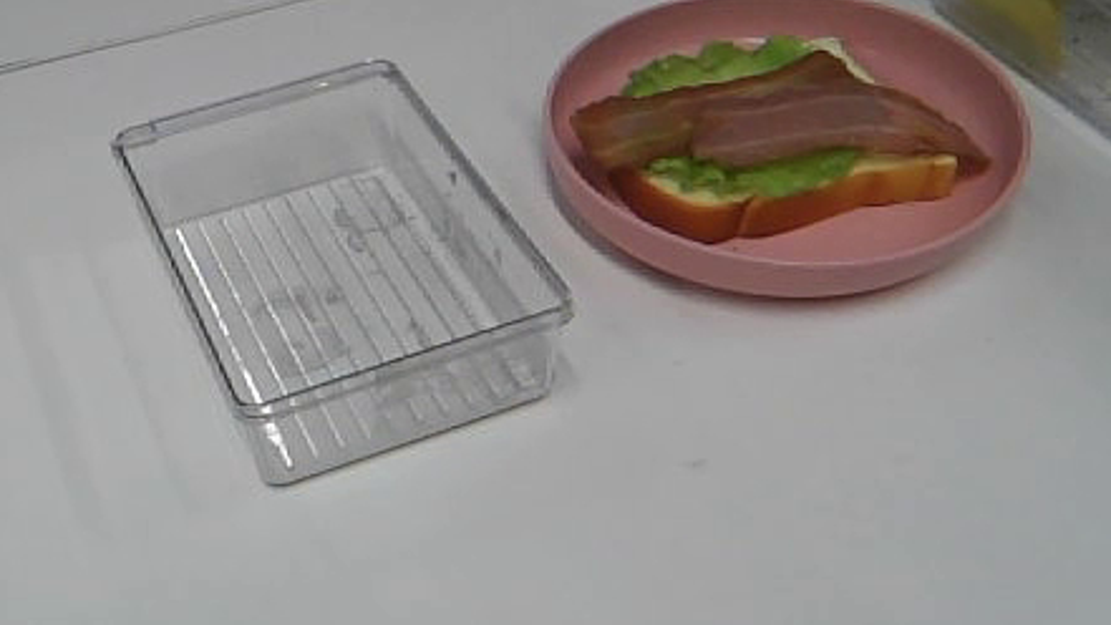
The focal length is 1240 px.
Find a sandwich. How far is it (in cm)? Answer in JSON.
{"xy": [724, 142], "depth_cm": 54.1}
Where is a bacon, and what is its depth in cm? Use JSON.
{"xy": [852, 112], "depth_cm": 54.6}
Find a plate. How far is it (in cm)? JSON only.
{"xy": [875, 248], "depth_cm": 53.7}
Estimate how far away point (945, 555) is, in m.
0.435
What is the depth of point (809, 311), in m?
0.520
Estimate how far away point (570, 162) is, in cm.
57.4
